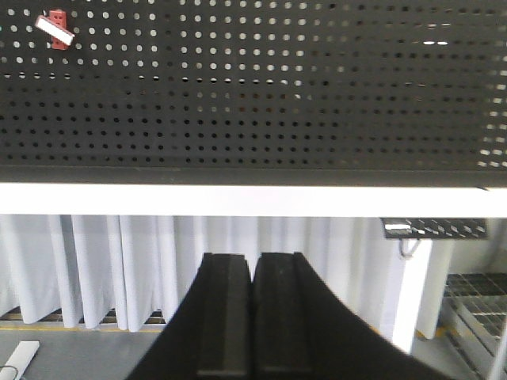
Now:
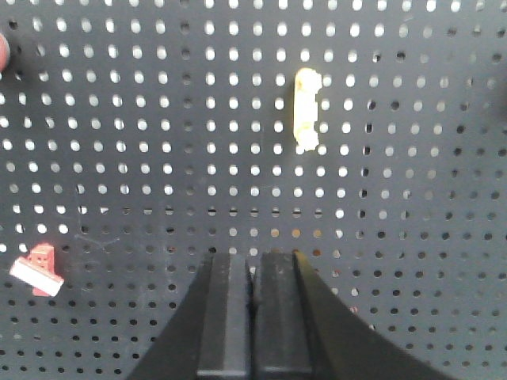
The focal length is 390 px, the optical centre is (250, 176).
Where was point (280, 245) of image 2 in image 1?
[232, 13]
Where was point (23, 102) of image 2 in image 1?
out of view
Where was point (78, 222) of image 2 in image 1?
out of view
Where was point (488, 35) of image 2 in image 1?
out of view
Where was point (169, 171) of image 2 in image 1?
out of view
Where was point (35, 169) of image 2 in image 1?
out of view
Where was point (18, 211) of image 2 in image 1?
out of view
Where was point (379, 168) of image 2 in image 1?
out of view
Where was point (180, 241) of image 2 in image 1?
[159, 8]
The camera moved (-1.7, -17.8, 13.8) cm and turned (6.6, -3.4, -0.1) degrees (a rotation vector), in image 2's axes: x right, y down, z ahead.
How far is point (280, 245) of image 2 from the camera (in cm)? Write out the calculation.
In image 1: (232, 13)
Lens distortion: small
With the camera's turn undone = (232, 13) rotated by (-6.6, 3.4, 0.1) degrees = (256, 64)
Shift in y = 64 - 245 = -181 px
Pixels from centre = 64 - 176 = -112 px
Depth = (focal length * move down - pixels from centre * move ahead) / shift = (390 * (-17.8) - (-112) * 13.8) / (-181) = (-6942 - (-1545.6)) / (-181) = -5396.4 / (-181) = 29.8 cm
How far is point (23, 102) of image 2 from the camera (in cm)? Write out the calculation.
In image 1: out of view, so can't triangulate
Depth by eye ~ 27.7 cm
